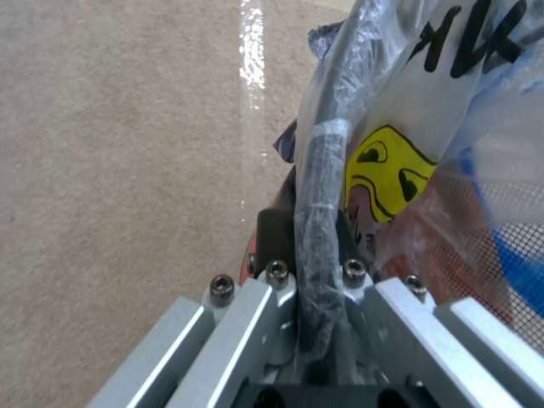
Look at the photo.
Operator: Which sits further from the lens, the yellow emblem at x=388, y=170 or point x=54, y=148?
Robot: My answer is point x=54, y=148.
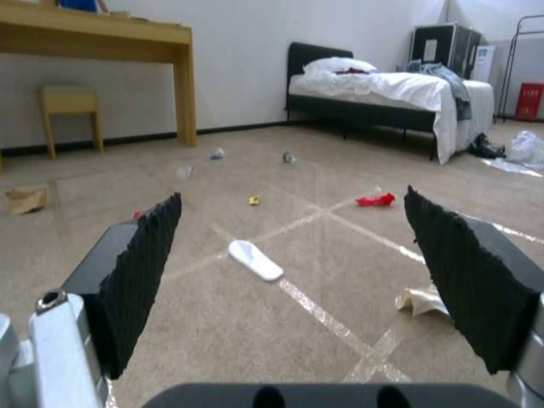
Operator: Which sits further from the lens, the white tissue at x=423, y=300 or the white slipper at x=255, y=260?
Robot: My answer is the white slipper.
